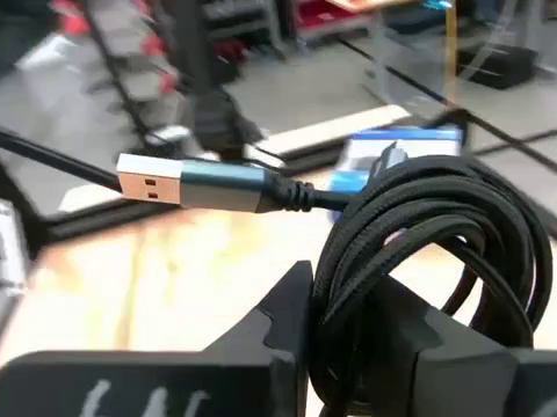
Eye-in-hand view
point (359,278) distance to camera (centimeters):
8.3
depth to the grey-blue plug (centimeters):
10.6
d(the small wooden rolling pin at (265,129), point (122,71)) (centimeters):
No small wooden rolling pin in view.
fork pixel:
Not found.
